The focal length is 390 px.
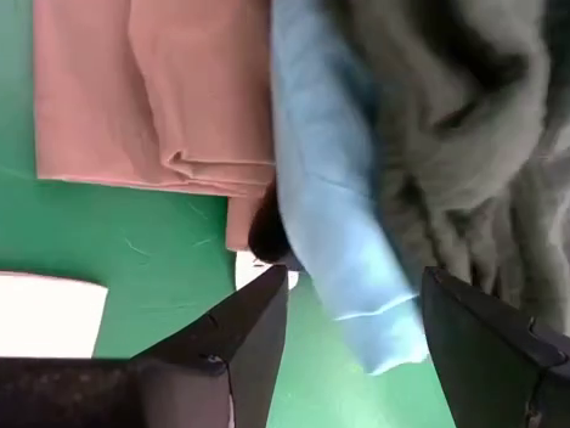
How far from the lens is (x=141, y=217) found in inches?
6.48

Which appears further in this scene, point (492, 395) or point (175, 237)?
point (175, 237)

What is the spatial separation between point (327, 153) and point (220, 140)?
4.9cm

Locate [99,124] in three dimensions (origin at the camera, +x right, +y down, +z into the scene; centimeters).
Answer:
(-6.8, -3.3, 14.7)

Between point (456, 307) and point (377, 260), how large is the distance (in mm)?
41

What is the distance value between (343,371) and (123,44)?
20.3 cm

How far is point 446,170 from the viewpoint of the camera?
11.6cm

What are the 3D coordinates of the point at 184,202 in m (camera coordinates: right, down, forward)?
(-0.043, -0.005, 0.174)

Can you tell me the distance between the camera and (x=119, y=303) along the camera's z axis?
163 mm

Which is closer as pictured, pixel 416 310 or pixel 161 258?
pixel 416 310

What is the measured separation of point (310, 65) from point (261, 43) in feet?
0.110

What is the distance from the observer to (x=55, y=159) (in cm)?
14.3

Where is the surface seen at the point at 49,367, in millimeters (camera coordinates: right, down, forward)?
(-21, 14, 36)

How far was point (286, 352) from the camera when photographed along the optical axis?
208 millimetres

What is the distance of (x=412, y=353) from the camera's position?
0.122 metres

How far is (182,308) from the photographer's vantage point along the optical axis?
0.176m

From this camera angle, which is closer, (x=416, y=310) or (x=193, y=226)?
(x=416, y=310)

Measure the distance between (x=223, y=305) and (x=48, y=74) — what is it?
111mm

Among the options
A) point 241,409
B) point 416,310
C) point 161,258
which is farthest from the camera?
point 161,258

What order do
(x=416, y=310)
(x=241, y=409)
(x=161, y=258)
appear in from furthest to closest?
(x=161, y=258) > (x=416, y=310) > (x=241, y=409)

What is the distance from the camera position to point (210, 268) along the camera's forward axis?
0.596ft

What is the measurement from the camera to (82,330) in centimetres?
15.4

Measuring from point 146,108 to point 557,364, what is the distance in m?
0.149
